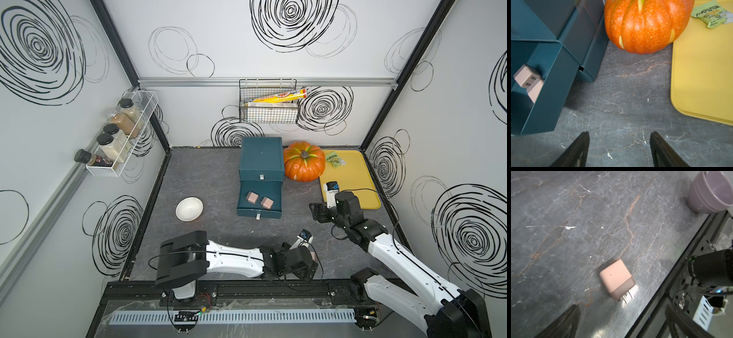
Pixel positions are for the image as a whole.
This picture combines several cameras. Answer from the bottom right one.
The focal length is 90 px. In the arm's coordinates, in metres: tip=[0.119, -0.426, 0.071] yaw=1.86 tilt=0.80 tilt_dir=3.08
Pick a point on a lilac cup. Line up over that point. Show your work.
Lilac cup: at (712, 192)
Spot straight below the gripper: (609, 298)
Gap right in the image ≈ 0.218 m
Gap up in the image ≈ 0.209 m
Image right, in the arm's axes = (cos(yaw), sin(yaw)) = (cos(1.86), sin(1.86)) = (-0.285, 0.958)
Image up, in the arm's axes = (-sin(yaw), cos(yaw)) = (-0.958, -0.285)
Move = gap right · image right + gap up · image up = 0.218 · (-0.285, 0.958) + 0.209 · (-0.958, -0.285) = (-0.262, 0.149) m
Target = tip + move = (0.119, -0.426) + (-0.262, 0.149) = (-0.143, -0.277) m
Distance to move = √((-0.262)² + 0.149²) = 0.301 m
Lined up to begin with (within 0.02 m)? 0.301 ≥ 0.02, so no
